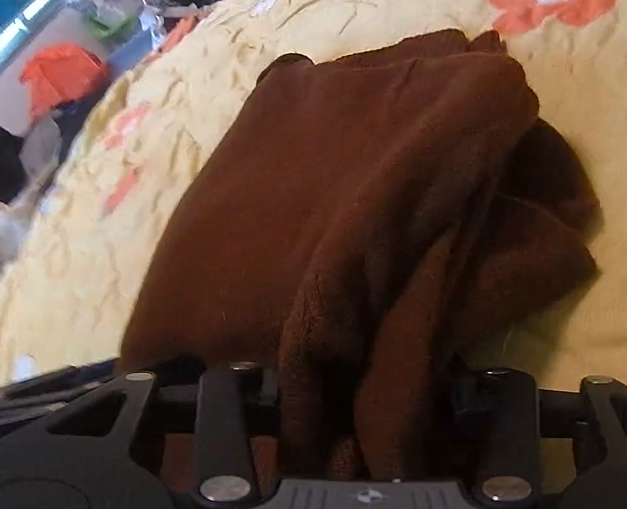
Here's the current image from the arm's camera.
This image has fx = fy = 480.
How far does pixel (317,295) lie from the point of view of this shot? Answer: 131 mm
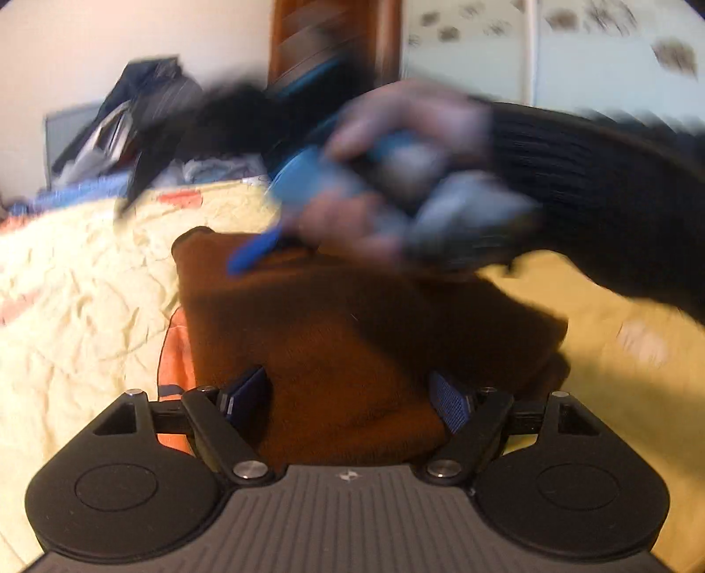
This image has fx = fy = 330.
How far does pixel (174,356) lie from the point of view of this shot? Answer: 191 mm
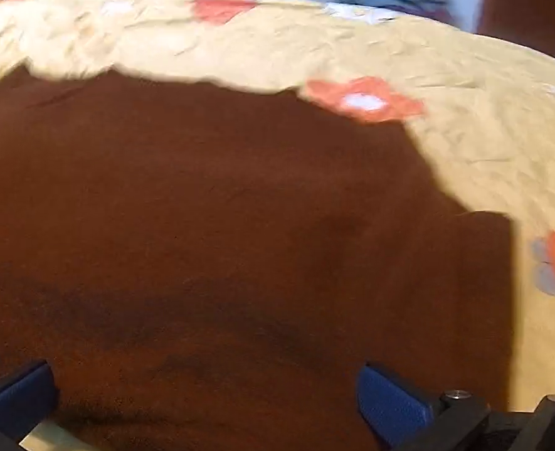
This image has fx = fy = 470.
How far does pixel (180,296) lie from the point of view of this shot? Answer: 171 mm
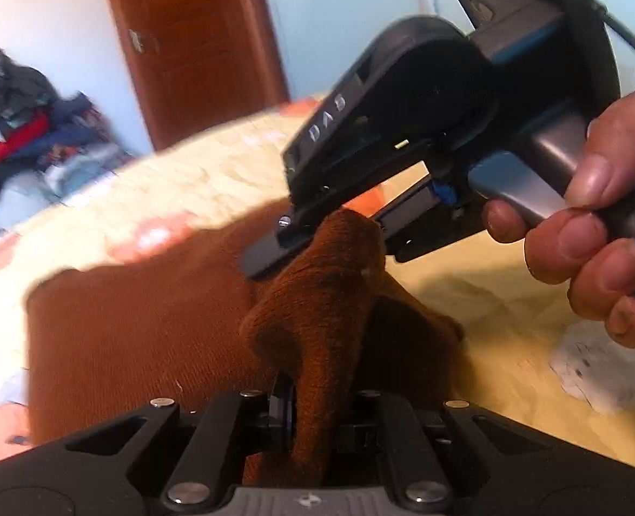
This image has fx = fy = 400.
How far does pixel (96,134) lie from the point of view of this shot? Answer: 1786 mm
